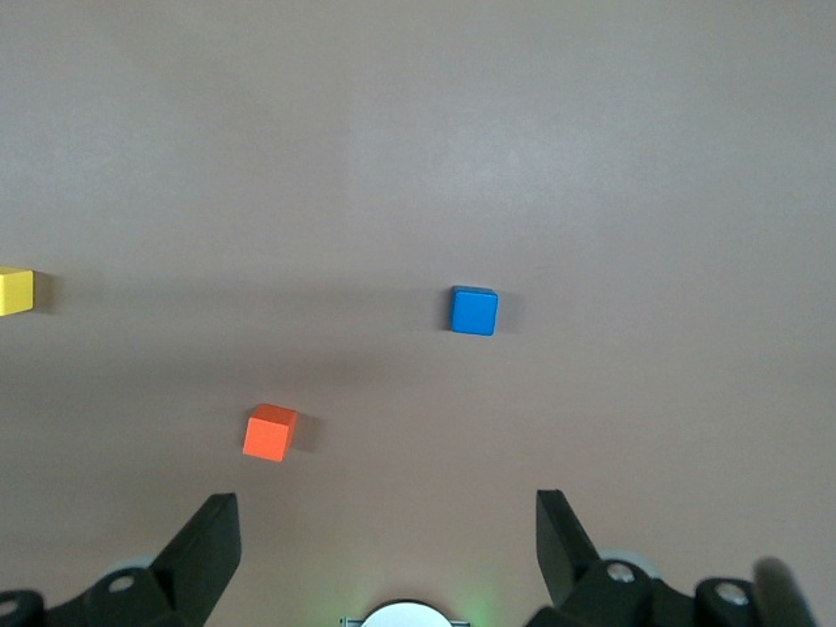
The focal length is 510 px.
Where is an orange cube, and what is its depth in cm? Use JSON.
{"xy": [271, 425], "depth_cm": 62.0}
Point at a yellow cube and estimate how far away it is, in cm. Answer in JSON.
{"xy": [16, 281], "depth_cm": 59.7}
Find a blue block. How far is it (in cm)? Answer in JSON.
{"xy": [474, 307], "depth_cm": 58.9}
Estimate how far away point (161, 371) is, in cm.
65.4
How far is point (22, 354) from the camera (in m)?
0.647
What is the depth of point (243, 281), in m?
0.631
